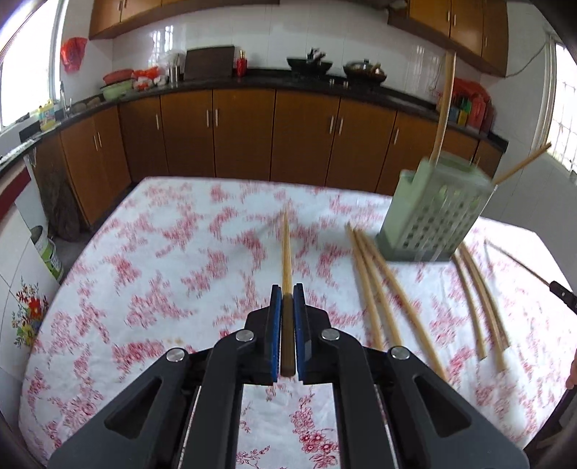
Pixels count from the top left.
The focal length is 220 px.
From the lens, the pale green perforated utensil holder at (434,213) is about 227 mm away.
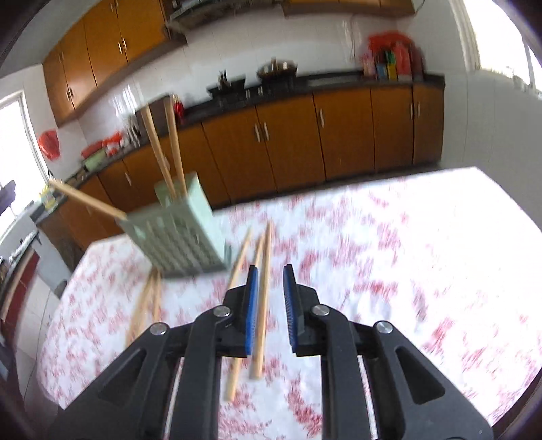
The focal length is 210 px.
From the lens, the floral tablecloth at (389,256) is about 264 mm away.
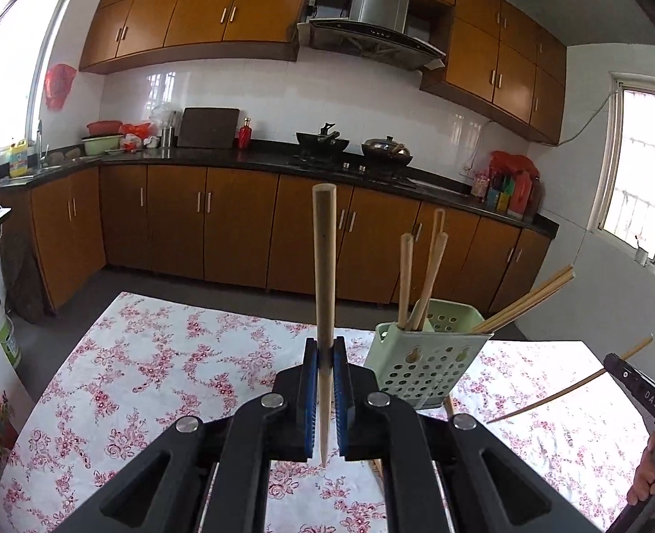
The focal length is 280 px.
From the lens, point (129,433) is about 205 mm away.
